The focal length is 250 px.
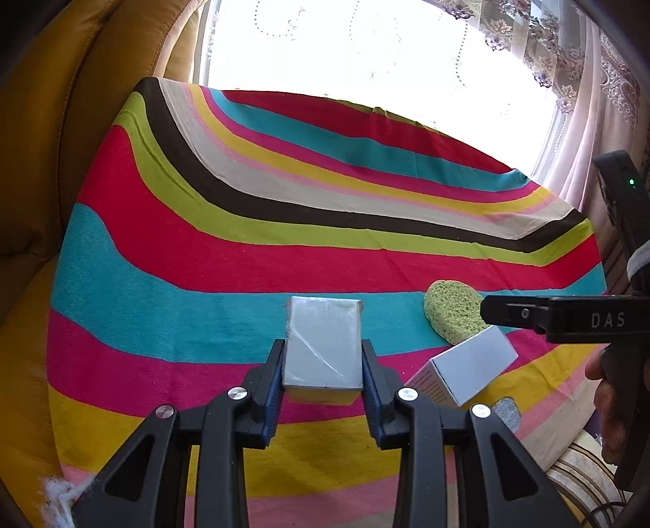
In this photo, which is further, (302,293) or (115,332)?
(302,293)

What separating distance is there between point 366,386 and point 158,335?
0.468 ft

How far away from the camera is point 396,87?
435mm

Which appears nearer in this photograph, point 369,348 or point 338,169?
point 369,348

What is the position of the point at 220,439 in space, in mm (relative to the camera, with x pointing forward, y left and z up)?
(56, 28, -45)

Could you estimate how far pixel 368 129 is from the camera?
439 mm

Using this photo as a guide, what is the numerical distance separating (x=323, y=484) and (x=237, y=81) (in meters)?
0.69

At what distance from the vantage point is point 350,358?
0.10m

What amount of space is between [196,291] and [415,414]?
180mm

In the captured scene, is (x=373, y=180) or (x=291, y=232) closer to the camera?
(x=291, y=232)

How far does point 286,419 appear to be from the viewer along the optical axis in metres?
0.13

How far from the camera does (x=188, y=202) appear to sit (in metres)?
0.21

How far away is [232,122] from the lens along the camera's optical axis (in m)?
0.34

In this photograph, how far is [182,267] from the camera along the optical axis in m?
0.19

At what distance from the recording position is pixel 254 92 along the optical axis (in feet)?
1.21

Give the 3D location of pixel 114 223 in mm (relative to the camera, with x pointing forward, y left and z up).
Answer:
(125, 141, 39)

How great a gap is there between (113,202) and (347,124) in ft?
1.47

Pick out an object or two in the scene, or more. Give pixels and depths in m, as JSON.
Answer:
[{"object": "striped cloth", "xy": [243, 260], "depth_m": 0.224}, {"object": "silvery grey box", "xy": [322, 345], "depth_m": 0.103}]
